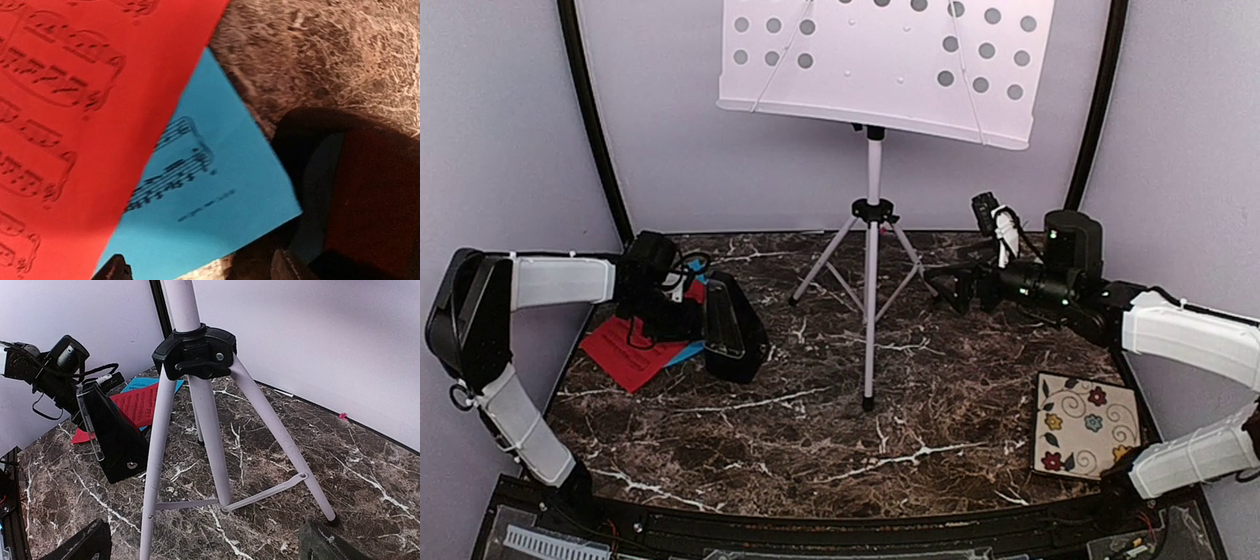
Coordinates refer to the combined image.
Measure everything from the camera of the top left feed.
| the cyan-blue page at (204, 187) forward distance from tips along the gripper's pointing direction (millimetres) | 38 |
